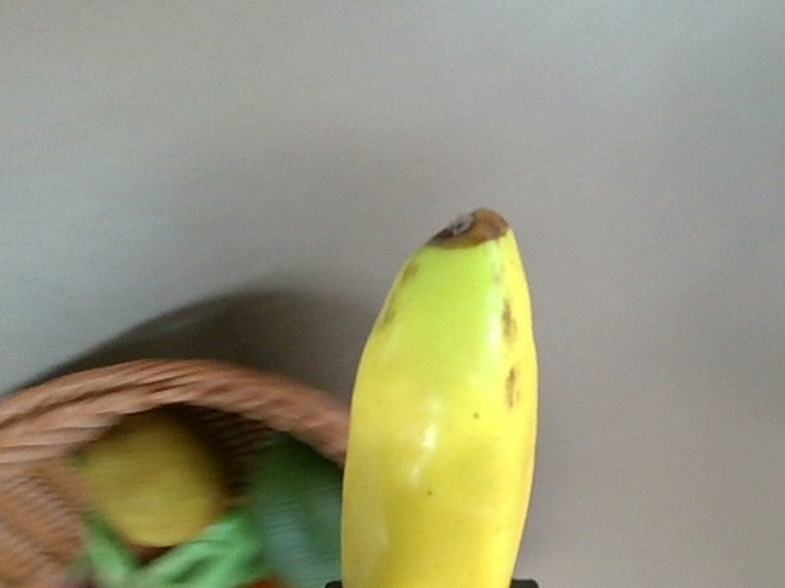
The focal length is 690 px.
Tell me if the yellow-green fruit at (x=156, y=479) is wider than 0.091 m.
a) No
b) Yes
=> a)
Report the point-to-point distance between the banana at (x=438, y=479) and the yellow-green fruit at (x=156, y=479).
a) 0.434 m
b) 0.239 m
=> b)
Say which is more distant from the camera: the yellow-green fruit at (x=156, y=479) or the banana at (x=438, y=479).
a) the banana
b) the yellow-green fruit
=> b)
